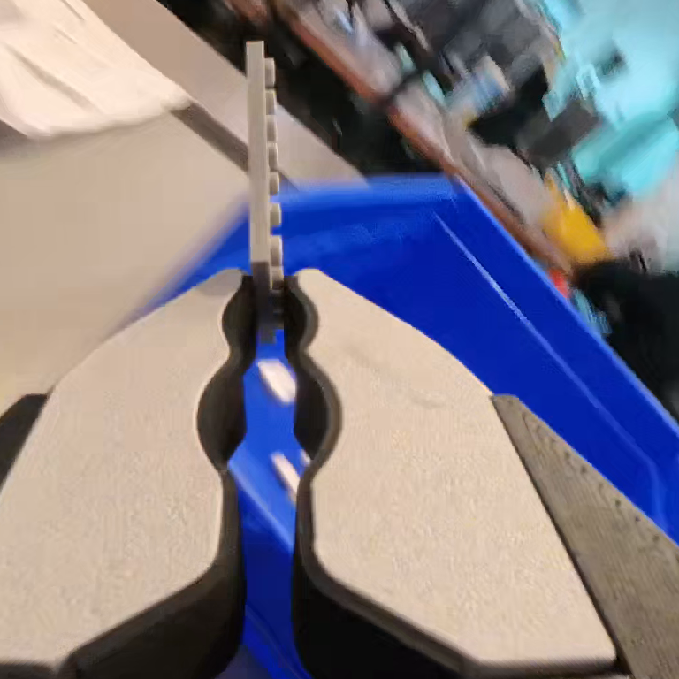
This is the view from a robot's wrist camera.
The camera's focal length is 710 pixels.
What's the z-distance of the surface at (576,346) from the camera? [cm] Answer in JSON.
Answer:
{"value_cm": 43.4}
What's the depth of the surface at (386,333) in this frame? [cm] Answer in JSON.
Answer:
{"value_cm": 10.9}
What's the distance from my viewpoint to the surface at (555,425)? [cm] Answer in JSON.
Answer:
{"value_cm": 44.4}
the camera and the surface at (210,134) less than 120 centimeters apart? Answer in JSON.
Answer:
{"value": true}
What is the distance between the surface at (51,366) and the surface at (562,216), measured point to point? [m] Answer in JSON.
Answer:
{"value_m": 2.272}
